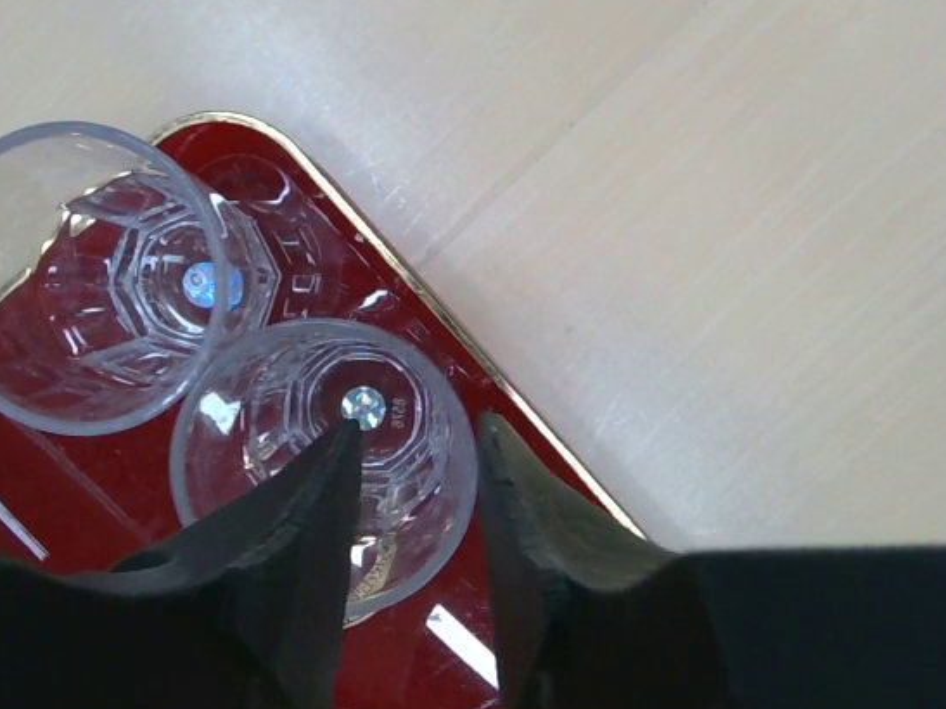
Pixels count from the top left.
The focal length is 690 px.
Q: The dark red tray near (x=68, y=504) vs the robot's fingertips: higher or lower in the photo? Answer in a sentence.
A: In the photo, the dark red tray near (x=68, y=504) appears lower than the robot's fingertips.
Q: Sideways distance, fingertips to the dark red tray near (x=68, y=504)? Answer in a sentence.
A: My estimate is 11.4 centimetres to the left.
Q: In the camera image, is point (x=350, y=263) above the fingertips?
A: Yes.
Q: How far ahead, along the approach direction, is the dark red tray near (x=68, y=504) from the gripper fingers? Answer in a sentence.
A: I'd say 1.9 centimetres.
